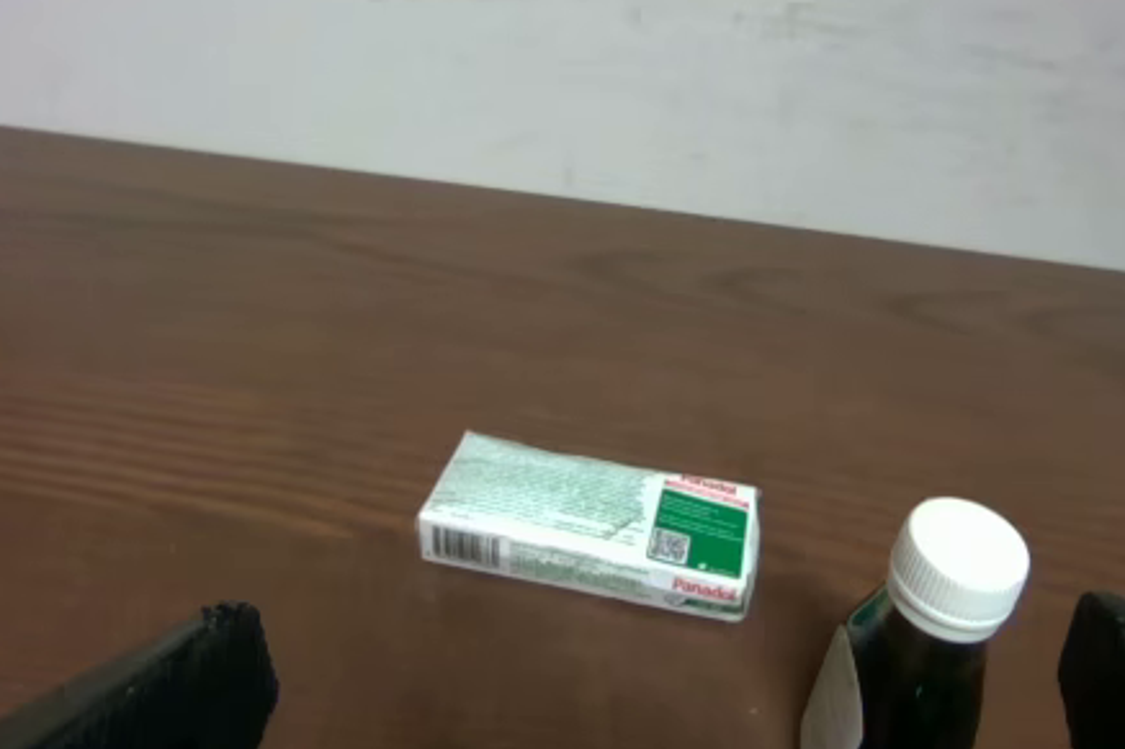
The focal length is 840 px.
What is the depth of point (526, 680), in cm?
27.6
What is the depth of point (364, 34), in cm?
56.9
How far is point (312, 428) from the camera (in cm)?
37.3
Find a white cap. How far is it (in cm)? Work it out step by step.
Pixel: (958, 572)
Edges: (926, 632), (988, 507)
Size in pixels = sqrt((988 - 926)**2 + (632 - 507)**2) = 140 px
True size ~ 3.4 cm
Depth = focal length * true size / size in pixels = 840 * 3.4 / 140 = 20.4 cm
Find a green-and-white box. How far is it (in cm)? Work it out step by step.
Pixel: (598, 526)
Edges: (430, 495), (754, 555)
Size in pixels = sqrt((754 - 430)**2 + (555 - 495)**2) = 330 px
True size ~ 12.1 cm
Depth = focal length * true size / size in pixels = 840 * 12.1 / 330 = 30.8 cm
